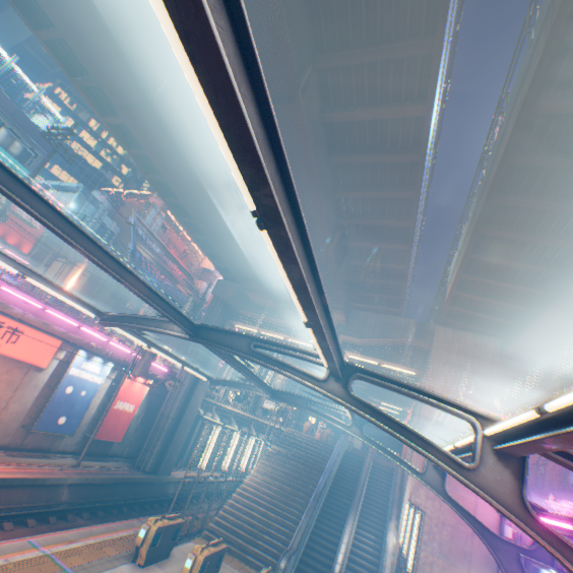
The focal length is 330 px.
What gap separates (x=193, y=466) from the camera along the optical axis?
2988cm

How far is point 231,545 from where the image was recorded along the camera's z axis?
1453 cm

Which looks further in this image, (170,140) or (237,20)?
(170,140)

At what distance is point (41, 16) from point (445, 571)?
95.2 feet

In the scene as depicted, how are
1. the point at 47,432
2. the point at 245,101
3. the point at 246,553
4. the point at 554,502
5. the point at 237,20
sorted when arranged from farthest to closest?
the point at 47,432 → the point at 246,553 → the point at 554,502 → the point at 245,101 → the point at 237,20

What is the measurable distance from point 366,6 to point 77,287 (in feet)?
104

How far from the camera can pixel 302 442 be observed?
75.6 feet

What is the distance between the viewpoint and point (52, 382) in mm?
16719

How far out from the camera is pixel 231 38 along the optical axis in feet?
5.53

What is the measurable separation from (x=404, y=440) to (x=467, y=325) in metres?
17.3

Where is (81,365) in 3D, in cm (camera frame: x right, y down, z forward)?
(-1142, 441, 1743)

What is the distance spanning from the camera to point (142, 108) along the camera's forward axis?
38.4 ft

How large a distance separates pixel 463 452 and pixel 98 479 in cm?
1867

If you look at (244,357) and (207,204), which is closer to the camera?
(244,357)

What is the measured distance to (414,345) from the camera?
74.5 feet

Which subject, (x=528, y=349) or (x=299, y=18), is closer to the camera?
(x=299, y=18)

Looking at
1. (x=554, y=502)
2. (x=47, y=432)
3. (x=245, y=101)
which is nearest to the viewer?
(x=245, y=101)

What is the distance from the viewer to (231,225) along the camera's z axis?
676 inches

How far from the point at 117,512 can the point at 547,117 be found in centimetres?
2457

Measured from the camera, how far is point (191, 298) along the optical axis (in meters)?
29.8

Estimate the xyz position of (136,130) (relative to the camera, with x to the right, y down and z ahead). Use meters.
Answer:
(-5.99, -6.18, 12.83)

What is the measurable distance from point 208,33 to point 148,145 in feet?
45.7

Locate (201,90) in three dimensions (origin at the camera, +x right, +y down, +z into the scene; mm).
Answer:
(-497, -1131, 1898)
